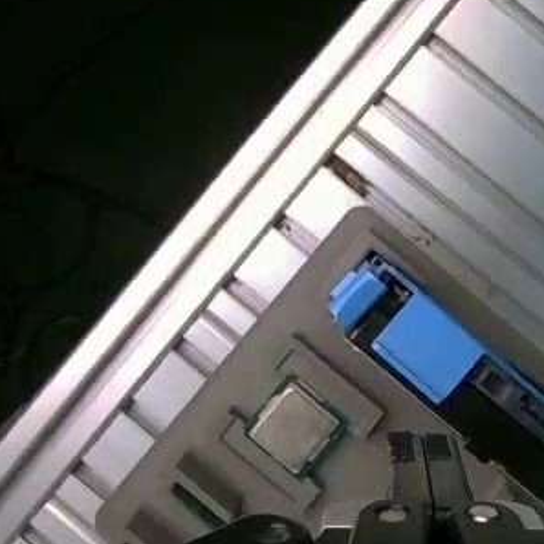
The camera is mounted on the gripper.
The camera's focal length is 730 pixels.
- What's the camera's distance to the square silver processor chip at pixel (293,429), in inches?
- ~13.4 inches
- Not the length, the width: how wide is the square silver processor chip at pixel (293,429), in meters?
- ~0.034 meters
